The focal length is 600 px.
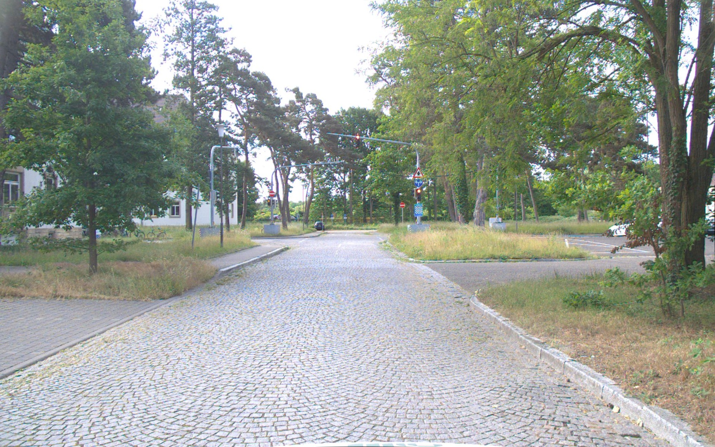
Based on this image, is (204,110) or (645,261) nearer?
(645,261)

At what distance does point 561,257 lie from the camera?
22.7 metres

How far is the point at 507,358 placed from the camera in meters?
7.69

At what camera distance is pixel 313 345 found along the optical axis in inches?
287

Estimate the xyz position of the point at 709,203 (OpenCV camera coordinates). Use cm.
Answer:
(622, -27, 1079)

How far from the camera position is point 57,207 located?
1402 cm

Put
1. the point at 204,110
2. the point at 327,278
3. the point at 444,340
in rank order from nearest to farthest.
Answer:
the point at 444,340 < the point at 327,278 < the point at 204,110

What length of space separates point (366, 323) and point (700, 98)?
7069 millimetres

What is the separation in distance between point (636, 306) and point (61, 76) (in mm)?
13967

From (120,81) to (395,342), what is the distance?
1064 cm

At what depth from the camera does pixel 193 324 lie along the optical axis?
9.25 m

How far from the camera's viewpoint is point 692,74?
966 centimetres

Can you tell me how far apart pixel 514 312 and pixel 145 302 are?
762cm

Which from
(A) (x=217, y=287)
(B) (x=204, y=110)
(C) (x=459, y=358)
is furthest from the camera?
(B) (x=204, y=110)

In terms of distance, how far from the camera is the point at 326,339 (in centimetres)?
773

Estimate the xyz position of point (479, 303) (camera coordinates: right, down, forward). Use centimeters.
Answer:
(215, 146, 1110)

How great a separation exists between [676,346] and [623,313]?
249 cm

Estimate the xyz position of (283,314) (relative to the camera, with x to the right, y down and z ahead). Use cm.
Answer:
(-130, 148, 984)

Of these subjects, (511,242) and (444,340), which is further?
(511,242)

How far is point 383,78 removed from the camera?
41.9 ft

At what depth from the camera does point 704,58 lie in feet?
30.6

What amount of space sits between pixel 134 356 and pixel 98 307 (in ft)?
16.7

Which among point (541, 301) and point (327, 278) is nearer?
point (541, 301)
